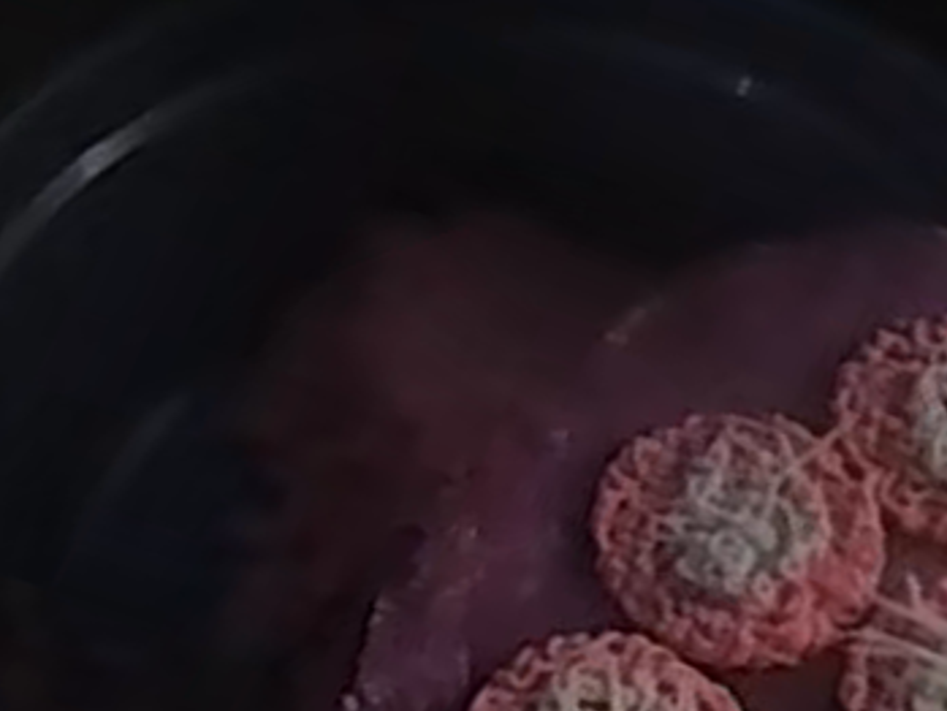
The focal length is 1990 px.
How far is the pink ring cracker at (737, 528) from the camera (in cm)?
57.4
